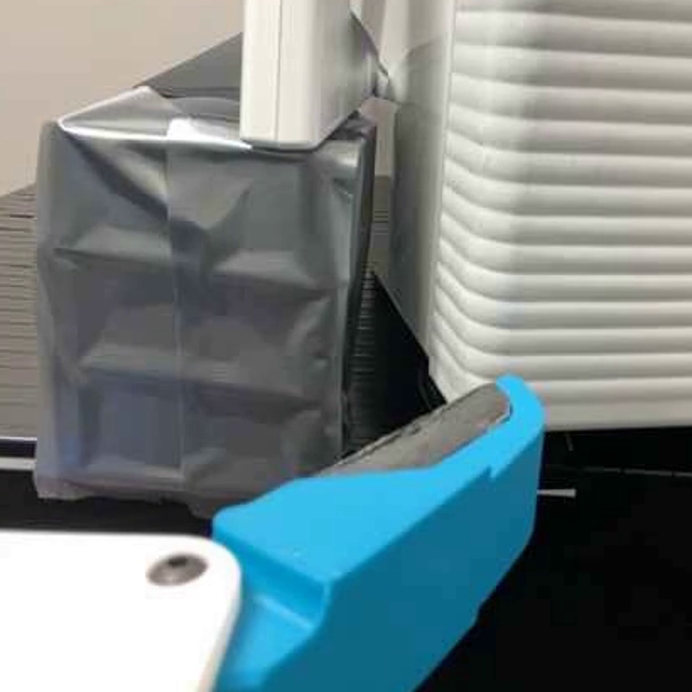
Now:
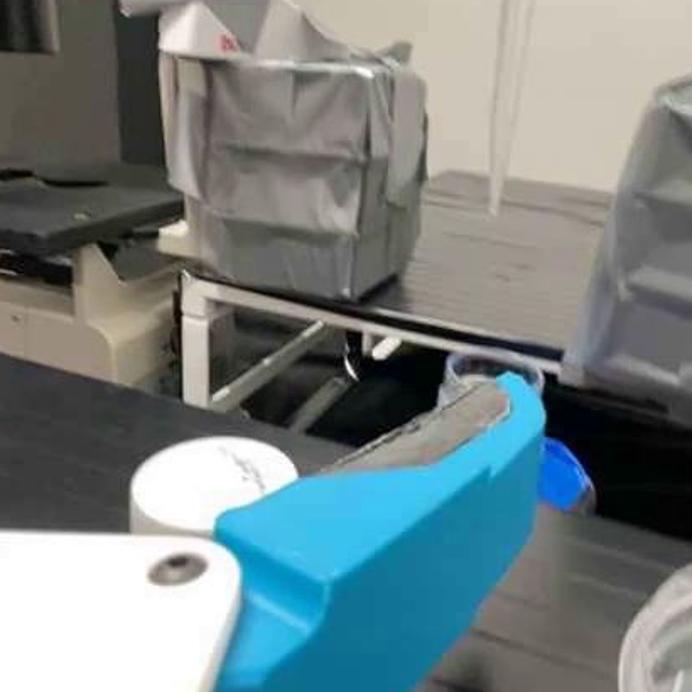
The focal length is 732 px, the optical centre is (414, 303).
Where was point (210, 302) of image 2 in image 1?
out of view
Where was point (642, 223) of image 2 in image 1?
[79, 289]
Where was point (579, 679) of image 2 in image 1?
out of view
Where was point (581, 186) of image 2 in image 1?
hidden
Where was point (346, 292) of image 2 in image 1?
out of view
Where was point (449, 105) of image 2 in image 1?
[75, 87]
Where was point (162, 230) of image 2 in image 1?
out of view
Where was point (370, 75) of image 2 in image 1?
out of view
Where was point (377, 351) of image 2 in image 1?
out of view
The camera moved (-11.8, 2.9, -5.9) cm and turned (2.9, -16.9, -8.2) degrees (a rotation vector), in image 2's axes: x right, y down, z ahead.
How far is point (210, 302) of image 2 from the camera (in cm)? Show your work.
In image 1: out of view, so can't triangulate
Depth by eye ≈ 40.4 cm
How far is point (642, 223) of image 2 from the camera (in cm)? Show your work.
In image 1: (79, 289)
Lens distortion: small
Corrected for the turn = (79, 289) rotated by (-2.9, 16.9, 8.2) degrees = (317, 297)
Parallax in x = 317 - 642 = -325 px
Pixels from centre = 317 - 414 = -97 px
Depth = (focal length · move right - pixels from centre · move ahead) / parallax = (732 · (-11.8) - (-97) · (-5.9)) / (-325) = (-8637.6 - 572.3) / (-325) = -9209.9 / (-325) = 28.3 cm
